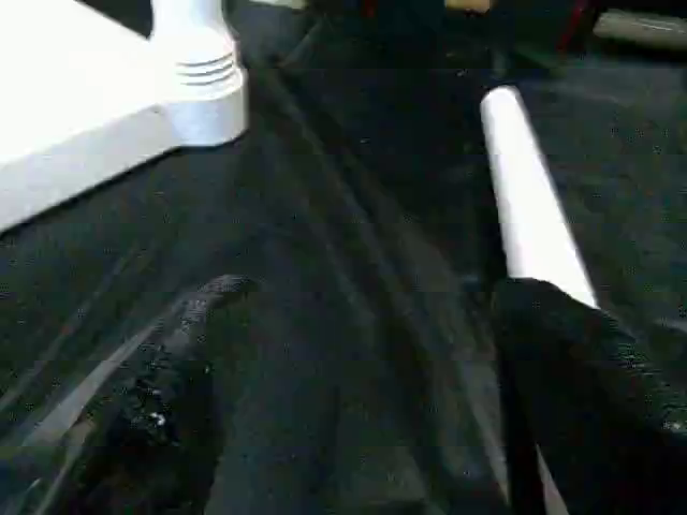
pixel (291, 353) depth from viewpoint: 19.1cm
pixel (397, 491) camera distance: 15.4cm
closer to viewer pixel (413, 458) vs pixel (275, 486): pixel (275, 486)
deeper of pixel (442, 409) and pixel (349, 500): pixel (442, 409)
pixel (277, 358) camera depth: 18.9cm
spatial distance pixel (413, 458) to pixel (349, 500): 3.3cm
